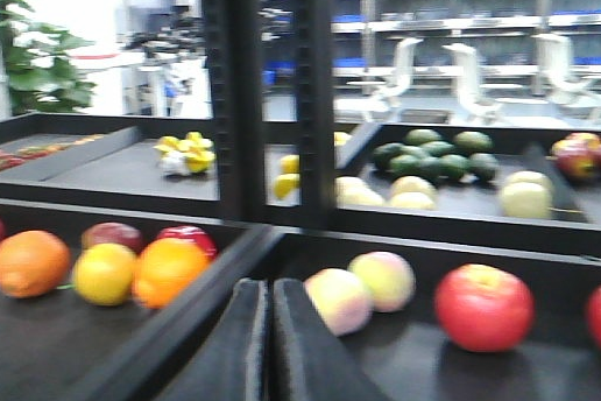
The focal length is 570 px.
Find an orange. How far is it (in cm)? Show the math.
Position in the image: (29, 264)
Opposite edges: (26, 231), (33, 297)
Size in the image = sqrt((33 - 26)^2 + (297 - 231)^2) = 66 px
Physical size: about 9.1 cm
Distance = focal length * physical size / size in the image = 570 * 9.1 / 66 = 78.6 cm
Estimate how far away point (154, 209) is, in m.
1.027
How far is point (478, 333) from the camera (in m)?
0.606
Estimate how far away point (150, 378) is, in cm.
51.0
